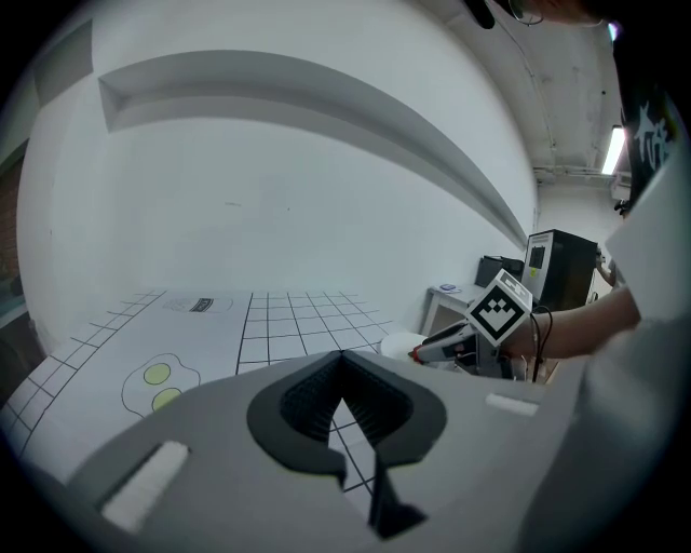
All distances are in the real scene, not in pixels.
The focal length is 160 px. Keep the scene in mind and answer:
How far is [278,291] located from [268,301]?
0.304 ft

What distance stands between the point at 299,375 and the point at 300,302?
16.69 inches

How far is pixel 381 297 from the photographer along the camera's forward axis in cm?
75.2

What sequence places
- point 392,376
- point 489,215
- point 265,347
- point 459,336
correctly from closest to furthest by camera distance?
point 392,376 < point 459,336 < point 265,347 < point 489,215

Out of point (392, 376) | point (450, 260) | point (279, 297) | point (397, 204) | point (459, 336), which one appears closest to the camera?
point (392, 376)

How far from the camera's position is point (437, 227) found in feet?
2.637

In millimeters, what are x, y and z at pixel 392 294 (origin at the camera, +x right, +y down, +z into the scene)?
(235, 94, 778)

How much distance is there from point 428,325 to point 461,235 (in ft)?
2.072

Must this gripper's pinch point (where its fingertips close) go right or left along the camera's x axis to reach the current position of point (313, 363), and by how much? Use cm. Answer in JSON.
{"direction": "left", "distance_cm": 2.6}

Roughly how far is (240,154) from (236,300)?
1.449ft

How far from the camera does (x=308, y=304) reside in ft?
1.589

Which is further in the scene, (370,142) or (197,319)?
(370,142)

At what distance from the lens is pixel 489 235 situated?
3.801ft

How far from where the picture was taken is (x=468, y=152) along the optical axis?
0.585 meters

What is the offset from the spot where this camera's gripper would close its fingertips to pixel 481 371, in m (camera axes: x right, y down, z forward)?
(0.201, 0.094, 0.075)

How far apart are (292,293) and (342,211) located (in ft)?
1.122

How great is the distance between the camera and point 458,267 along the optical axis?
39.55 inches

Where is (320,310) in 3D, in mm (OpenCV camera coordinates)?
(-69, 100, 452)

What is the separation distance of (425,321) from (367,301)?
0.599 m

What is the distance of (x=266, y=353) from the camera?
255mm

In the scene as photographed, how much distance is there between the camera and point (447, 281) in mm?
978

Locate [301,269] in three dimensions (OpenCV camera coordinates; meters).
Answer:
(-0.149, -0.020, 0.559)

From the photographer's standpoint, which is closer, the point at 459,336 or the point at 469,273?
the point at 459,336

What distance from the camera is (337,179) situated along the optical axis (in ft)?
1.720

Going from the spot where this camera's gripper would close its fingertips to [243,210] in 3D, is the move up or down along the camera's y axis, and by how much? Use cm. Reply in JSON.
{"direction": "up", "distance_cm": 25.1}

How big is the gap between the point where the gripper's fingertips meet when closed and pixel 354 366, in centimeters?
2.0

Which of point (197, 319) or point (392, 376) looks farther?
point (197, 319)
